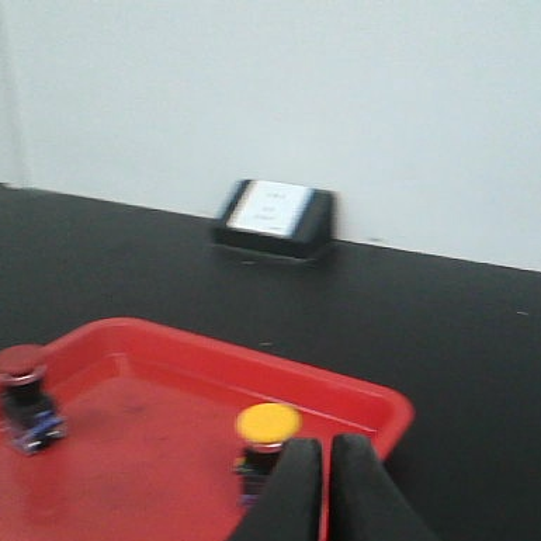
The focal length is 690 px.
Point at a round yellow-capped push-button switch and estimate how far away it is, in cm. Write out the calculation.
Location: (264, 422)
Opposite edges: (236, 424), (300, 424)
Span in pixels = 300 - 236 = 64 px
Physical span ~ 4.0 cm
Distance = focal length * physical span / span in pixels = 690 * 4.0 / 64 = 43.1 cm
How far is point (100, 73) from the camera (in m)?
1.026
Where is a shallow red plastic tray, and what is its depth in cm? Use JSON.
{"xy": [121, 509], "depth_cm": 48.1}
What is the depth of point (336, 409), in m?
0.577
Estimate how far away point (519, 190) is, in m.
0.839
